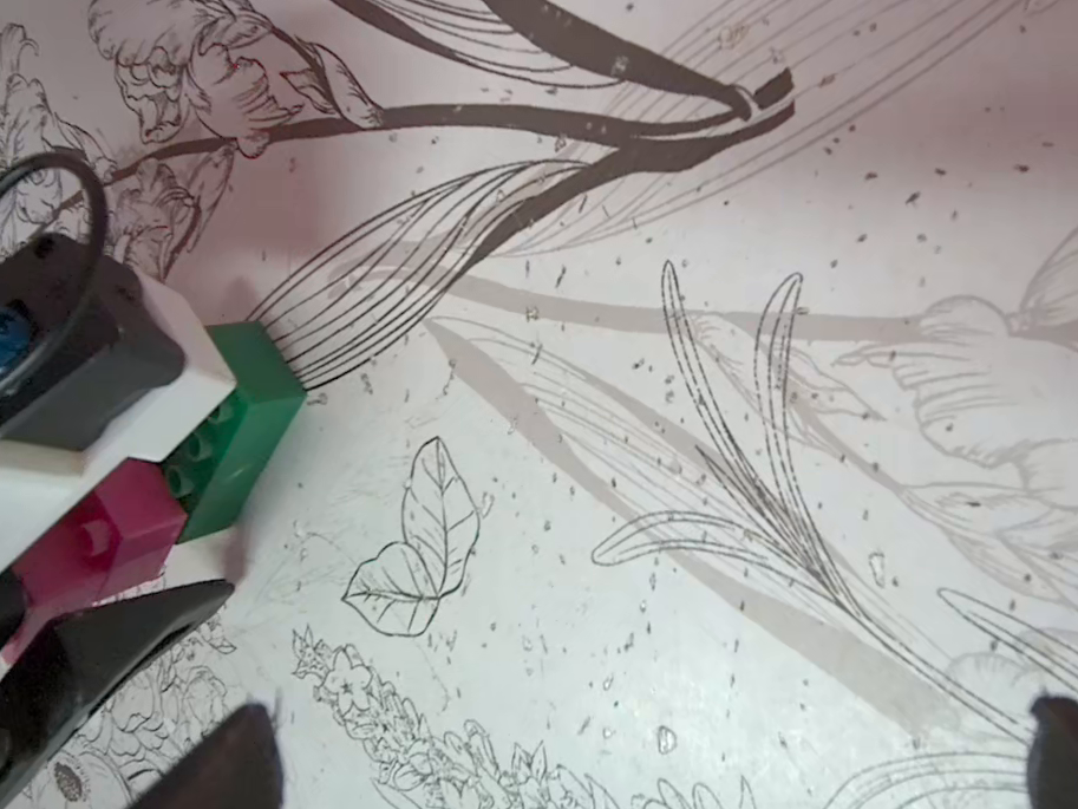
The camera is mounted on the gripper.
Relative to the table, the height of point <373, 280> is 0.0 centimetres.
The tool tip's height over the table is 8.2 centimetres.
